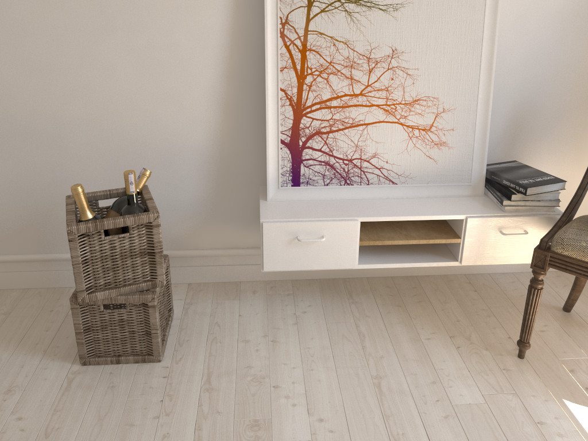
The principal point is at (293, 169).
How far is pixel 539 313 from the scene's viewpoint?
2019 mm

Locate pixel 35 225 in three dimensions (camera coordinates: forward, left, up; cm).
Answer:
(208, 106, -23)

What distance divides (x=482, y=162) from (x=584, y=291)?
2.54 feet

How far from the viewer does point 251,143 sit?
2.03 metres

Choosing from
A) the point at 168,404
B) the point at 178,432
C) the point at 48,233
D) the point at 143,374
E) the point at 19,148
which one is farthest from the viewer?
the point at 48,233

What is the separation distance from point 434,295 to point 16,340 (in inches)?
64.1

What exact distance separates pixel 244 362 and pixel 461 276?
108 cm

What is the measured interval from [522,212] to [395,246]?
483mm

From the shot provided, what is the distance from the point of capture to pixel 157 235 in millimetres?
1631

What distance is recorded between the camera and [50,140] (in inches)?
77.3

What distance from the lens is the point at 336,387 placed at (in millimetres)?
1638

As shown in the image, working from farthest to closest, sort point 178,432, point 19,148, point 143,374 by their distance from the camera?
1. point 19,148
2. point 143,374
3. point 178,432

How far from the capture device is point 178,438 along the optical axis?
145 centimetres

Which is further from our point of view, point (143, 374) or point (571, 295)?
point (571, 295)

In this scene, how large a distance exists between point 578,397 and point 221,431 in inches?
44.0

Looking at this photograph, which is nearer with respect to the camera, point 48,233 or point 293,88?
point 293,88

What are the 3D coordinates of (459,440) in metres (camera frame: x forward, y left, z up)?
(1.45, -0.47, -0.77)

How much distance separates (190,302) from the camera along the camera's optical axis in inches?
81.5

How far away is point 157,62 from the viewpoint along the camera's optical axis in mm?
1894

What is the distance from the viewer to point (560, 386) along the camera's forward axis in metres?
1.65

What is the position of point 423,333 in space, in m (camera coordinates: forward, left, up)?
(1.90, -0.49, -0.61)

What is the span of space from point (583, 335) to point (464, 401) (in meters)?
0.64

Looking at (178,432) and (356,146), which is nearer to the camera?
(178,432)
